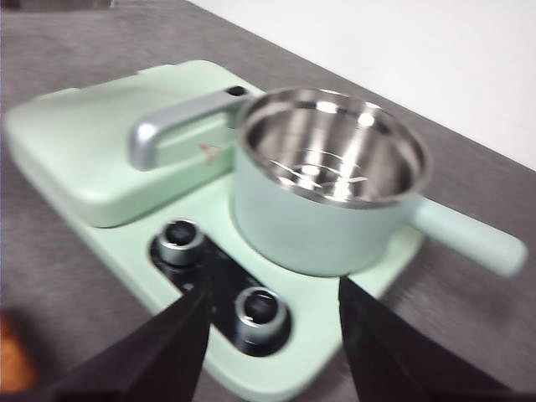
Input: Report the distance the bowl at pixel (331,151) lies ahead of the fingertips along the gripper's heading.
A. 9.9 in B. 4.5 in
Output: A
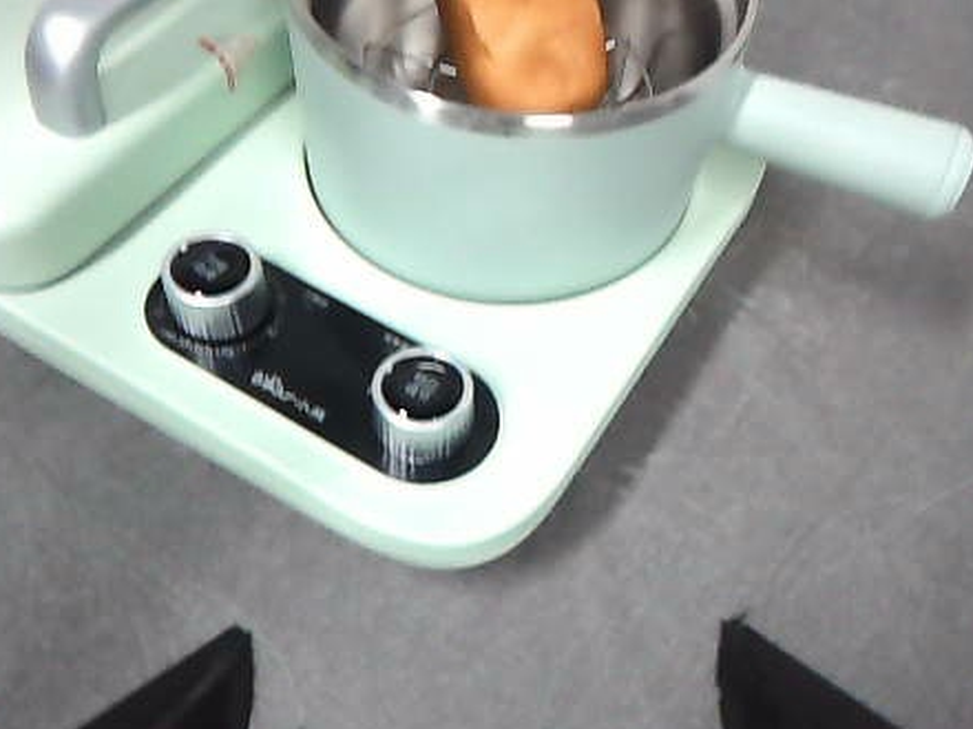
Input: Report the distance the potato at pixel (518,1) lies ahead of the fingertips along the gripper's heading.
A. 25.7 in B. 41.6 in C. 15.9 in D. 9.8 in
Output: D
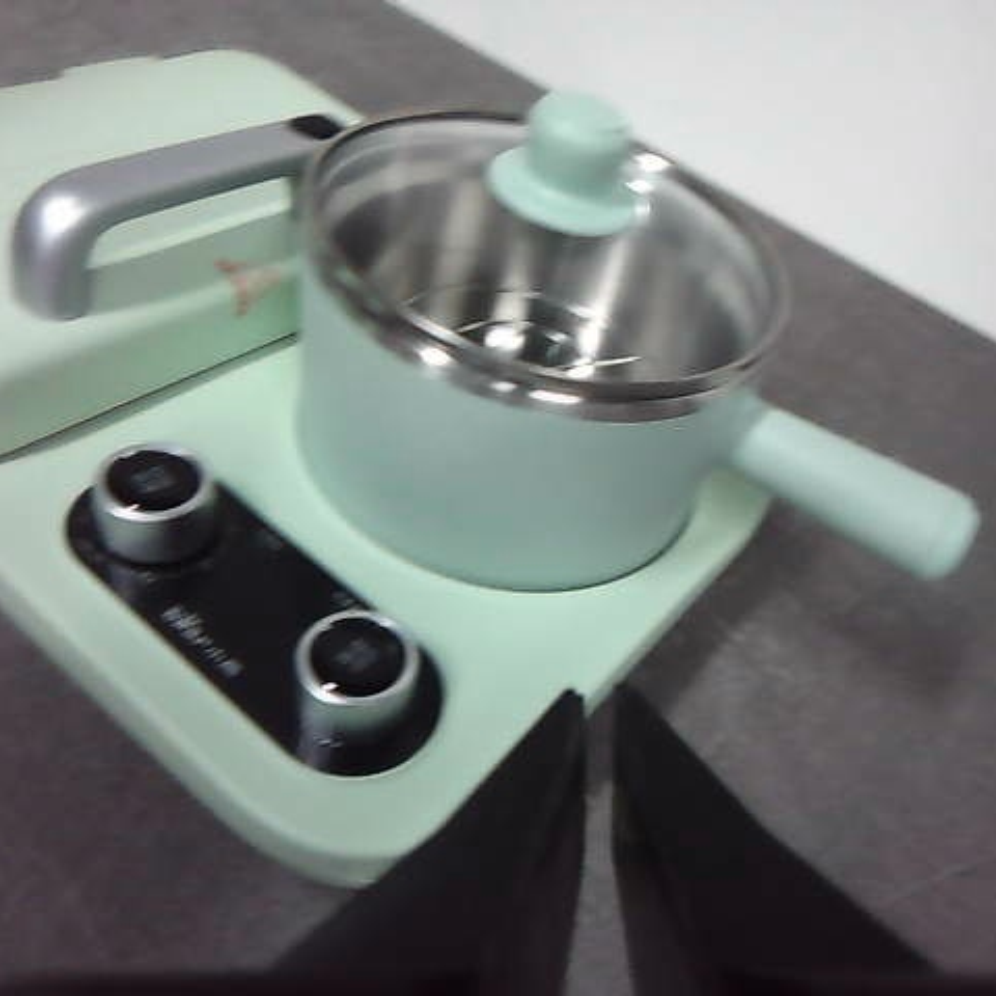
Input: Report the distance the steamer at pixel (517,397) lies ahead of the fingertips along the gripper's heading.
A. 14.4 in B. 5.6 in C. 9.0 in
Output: B
